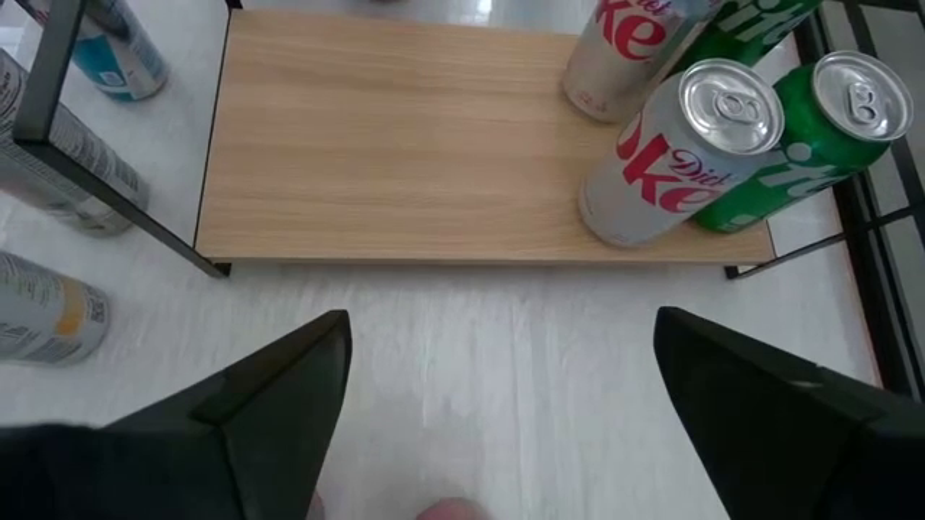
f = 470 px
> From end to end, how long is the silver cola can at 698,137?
~12.2 centimetres
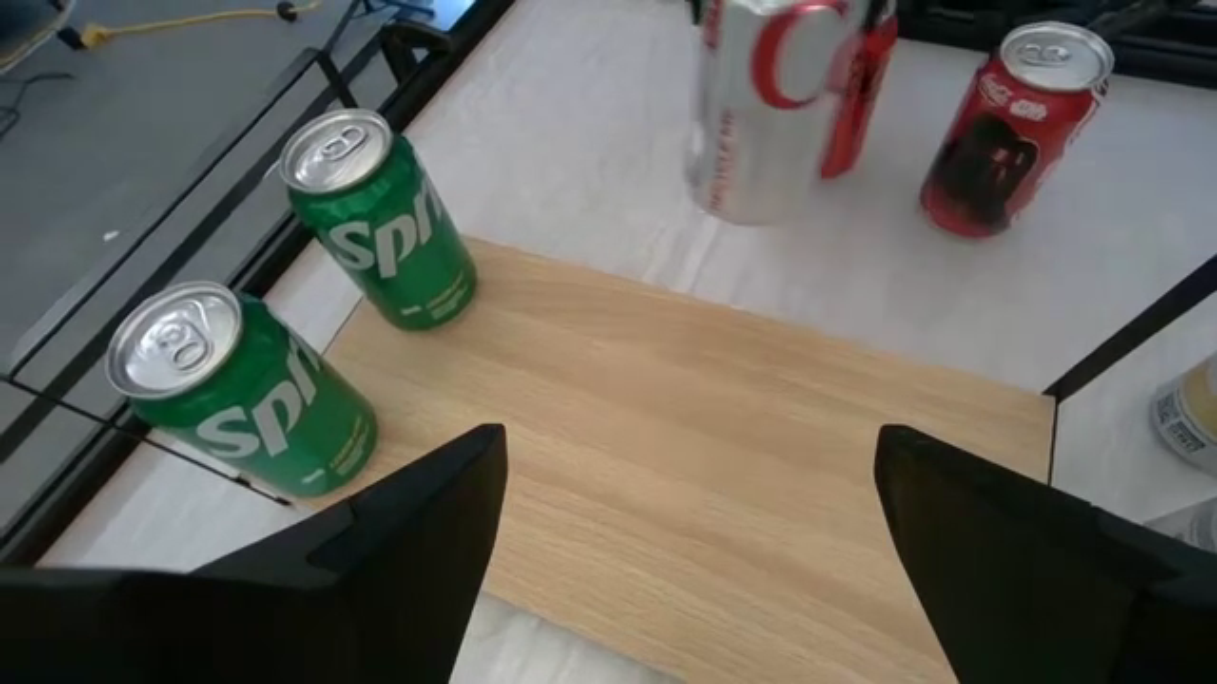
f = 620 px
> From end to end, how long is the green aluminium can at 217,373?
~12.8 centimetres
